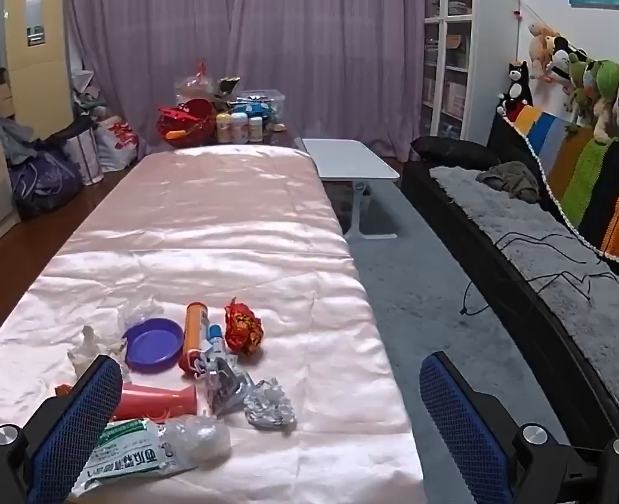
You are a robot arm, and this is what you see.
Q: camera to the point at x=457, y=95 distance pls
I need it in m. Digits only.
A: 1.923
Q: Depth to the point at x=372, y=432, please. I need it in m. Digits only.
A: 0.322
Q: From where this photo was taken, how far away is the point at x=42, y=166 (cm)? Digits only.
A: 160.8
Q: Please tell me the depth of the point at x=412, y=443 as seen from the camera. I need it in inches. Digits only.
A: 12.2
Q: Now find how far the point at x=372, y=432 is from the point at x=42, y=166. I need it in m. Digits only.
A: 2.107
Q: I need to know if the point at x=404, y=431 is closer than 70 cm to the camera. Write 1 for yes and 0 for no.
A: 1
